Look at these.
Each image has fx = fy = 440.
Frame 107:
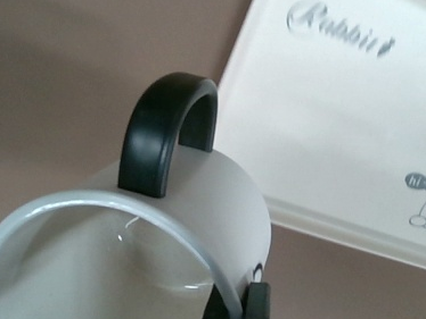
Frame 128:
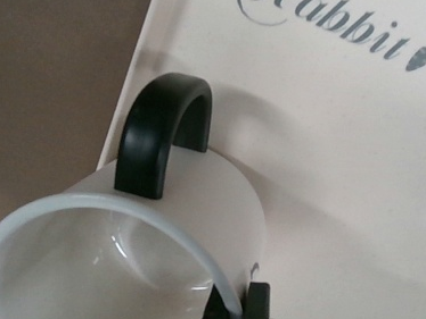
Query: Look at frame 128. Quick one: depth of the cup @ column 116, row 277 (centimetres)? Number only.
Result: 20.8
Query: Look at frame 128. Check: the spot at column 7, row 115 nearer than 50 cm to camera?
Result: yes
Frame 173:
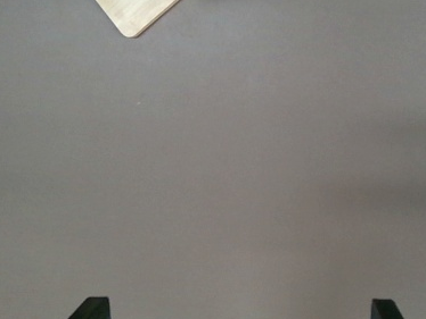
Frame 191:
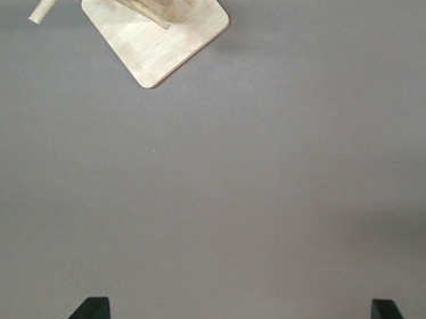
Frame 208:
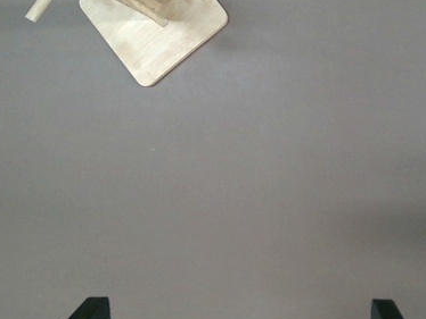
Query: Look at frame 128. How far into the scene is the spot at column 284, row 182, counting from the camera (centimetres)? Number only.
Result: 20.8
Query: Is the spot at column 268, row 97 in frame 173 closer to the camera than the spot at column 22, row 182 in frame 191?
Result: yes
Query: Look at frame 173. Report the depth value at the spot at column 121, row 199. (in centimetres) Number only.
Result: 69.1
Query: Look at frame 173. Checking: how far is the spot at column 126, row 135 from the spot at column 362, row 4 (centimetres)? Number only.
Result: 38.0
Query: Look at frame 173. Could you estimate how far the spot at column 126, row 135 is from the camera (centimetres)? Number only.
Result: 66.9
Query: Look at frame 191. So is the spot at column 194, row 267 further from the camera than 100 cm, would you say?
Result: no
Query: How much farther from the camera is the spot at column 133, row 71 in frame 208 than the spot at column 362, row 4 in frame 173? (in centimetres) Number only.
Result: 9.2
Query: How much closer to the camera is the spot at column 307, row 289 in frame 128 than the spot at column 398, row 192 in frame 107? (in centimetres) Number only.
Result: 15.9
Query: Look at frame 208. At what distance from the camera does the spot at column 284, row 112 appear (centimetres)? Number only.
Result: 62.1
